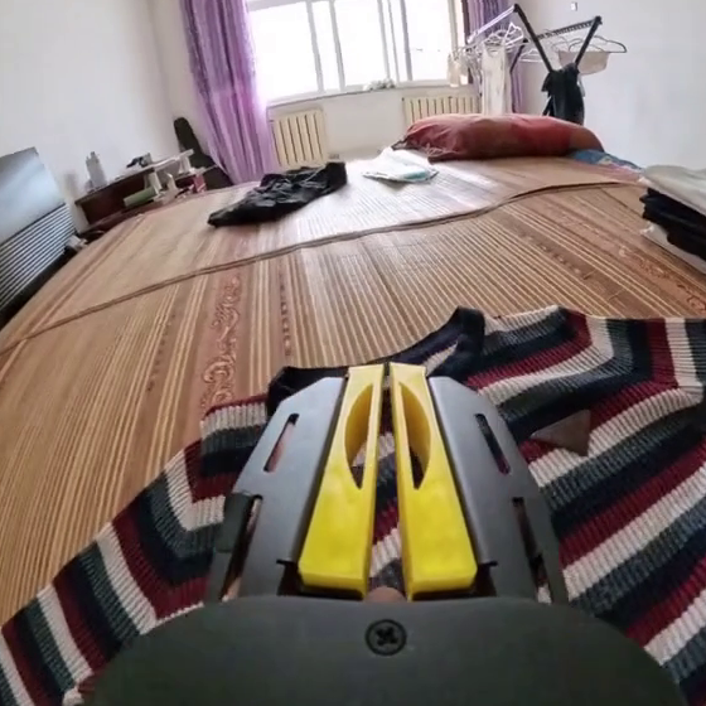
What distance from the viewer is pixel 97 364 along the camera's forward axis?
0.547 m

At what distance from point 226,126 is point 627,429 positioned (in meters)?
4.368

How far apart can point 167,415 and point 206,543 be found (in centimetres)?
20.5

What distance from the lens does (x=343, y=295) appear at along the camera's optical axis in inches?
21.97

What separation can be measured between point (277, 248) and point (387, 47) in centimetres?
415.1

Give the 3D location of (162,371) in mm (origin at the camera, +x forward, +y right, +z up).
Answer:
(495, -289, -25)

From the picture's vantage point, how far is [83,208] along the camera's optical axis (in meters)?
1.743

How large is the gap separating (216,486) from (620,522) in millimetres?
368

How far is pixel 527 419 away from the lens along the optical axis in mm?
320

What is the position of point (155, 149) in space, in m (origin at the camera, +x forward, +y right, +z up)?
(2.901, -1.977, 2.005)

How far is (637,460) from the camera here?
25.6cm

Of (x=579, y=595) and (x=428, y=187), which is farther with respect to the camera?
(x=428, y=187)

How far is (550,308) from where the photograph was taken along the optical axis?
1.408 ft

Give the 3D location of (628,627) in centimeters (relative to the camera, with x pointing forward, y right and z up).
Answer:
(16.0, 19.9, -20.2)

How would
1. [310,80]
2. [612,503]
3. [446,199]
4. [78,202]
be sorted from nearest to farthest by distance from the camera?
[612,503] → [446,199] → [78,202] → [310,80]

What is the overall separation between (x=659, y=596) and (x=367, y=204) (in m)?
0.975

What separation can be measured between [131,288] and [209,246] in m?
0.229

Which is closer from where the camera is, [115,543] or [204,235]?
[115,543]

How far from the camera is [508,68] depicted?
2512 mm

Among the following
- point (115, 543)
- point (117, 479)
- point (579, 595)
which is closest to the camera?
point (579, 595)

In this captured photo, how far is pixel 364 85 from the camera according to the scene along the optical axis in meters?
3.464

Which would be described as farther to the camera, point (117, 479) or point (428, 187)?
point (428, 187)

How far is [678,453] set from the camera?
0.801 feet
